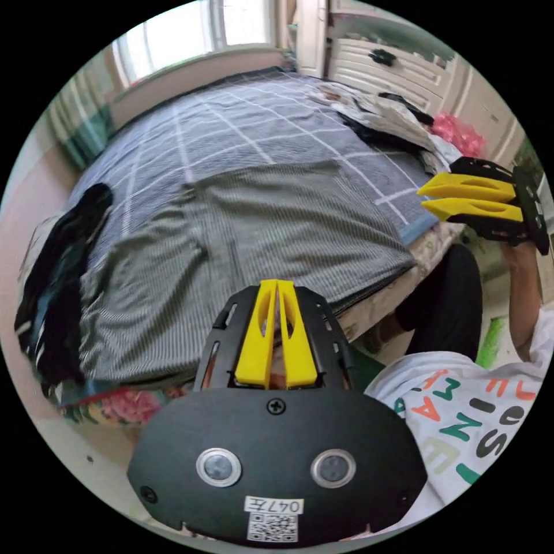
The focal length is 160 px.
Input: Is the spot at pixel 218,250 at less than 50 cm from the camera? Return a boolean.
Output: True
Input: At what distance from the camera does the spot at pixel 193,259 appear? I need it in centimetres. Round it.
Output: 22 cm
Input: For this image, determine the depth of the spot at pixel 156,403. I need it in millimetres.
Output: 175 mm
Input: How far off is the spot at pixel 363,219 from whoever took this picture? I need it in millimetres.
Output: 238 mm
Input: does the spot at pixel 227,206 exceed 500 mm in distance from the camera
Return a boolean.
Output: False
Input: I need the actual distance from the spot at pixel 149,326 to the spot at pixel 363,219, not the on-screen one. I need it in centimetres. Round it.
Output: 38 cm
